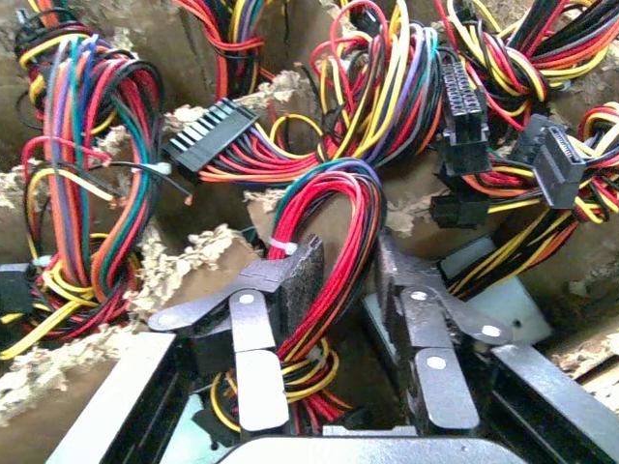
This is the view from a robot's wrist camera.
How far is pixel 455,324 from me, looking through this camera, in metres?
It's 0.099 m away.
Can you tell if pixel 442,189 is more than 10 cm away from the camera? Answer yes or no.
Yes
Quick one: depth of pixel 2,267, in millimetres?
174 mm or so.
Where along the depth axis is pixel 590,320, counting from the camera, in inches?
8.0 in from the camera.
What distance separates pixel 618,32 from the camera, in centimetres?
Somewhere near 15.1 cm.
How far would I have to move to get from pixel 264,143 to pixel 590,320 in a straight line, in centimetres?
Looks like 17.9 cm.
